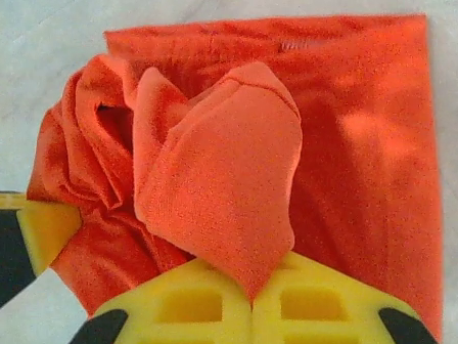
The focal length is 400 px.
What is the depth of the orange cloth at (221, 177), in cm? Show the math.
Real span: about 20.7 cm
Endpoints: (30, 180), (437, 175)
Span in the image = sqrt((437 - 30)^2 + (180 - 175)^2) = 407 px
Distance from the camera = focal length * real span / span in the image = 400 * 20.7 / 407 = 20.3 cm
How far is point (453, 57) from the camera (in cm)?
17.6
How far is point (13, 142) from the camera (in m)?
0.372
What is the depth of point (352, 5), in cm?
19.6
